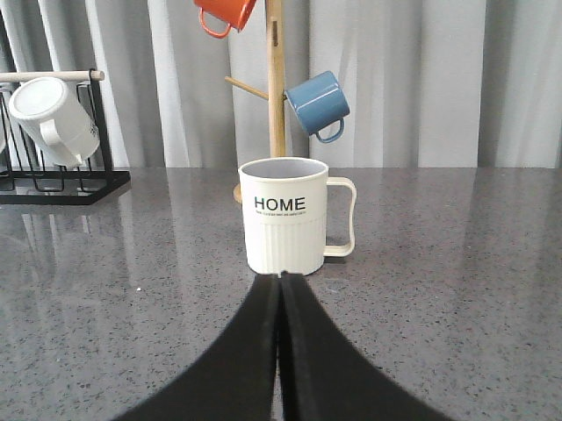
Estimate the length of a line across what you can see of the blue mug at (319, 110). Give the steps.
Real span ≈ 6.5 cm
Edge pixels: (299, 120), (344, 98)
Apparent span = √((344 - 299)² + (120 - 98)²) = 50 px
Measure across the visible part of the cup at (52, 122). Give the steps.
Real span ≈ 7.5 cm
Edge pixels: (32, 140), (78, 101)
Apparent span = √((78 - 32)² + (140 - 101)²) = 60 px
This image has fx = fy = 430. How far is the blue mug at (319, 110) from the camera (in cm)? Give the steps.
Distance = focal length · real span / apparent span = 430 · 6.5 / 50 = 55.9 cm
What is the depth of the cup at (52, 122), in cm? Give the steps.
Distance = focal length · real span / apparent span = 430 · 7.5 / 60 = 53.8 cm
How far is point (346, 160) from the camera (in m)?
0.738
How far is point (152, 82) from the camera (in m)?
0.766
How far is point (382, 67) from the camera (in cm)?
68.3
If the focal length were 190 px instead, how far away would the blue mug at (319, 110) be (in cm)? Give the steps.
Distance = focal length · real span / apparent span = 190 · 6.5 / 50 = 24.7 cm
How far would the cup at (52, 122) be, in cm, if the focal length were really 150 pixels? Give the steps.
Distance = focal length · real span / apparent span = 150 · 7.5 / 60 = 18.8 cm
